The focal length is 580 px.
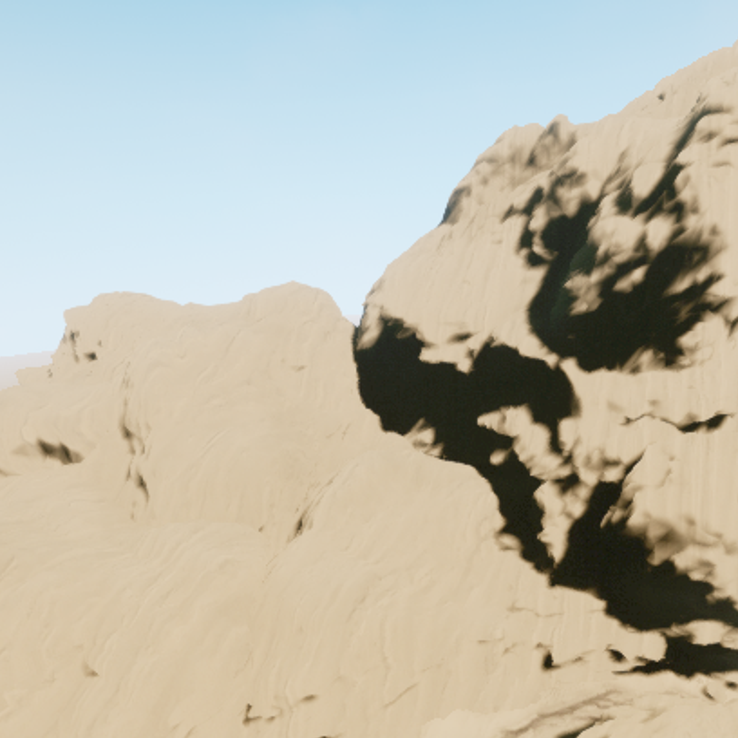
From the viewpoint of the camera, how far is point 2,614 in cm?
3159

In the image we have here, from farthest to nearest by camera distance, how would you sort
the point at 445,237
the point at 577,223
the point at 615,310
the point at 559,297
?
1. the point at 445,237
2. the point at 577,223
3. the point at 559,297
4. the point at 615,310

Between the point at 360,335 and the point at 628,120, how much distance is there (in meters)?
29.1

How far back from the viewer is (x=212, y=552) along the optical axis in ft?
116

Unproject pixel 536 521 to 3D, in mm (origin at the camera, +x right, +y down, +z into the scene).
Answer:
(12289, 11293, 40250)

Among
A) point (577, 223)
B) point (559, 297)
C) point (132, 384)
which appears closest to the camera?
point (559, 297)

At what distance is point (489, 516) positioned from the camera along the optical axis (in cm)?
4229

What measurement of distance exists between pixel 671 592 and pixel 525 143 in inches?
1604

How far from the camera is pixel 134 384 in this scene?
160 feet

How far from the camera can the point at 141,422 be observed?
4717 cm

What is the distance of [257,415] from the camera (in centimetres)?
4948

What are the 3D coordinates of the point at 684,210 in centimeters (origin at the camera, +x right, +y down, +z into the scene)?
(1939, -957, 3469)

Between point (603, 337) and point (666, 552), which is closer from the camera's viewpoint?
point (666, 552)

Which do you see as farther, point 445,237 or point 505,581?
point 445,237

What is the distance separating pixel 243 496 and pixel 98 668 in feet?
47.8

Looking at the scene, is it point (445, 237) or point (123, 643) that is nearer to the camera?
point (123, 643)

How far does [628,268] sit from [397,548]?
2450 cm

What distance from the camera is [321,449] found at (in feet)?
167

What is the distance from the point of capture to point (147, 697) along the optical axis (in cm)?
2943

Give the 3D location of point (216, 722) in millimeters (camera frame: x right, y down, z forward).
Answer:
(-8363, 19549, 31001)

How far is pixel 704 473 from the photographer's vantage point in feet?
106

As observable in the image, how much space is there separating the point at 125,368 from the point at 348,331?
783 inches

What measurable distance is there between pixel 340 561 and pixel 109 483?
21255mm
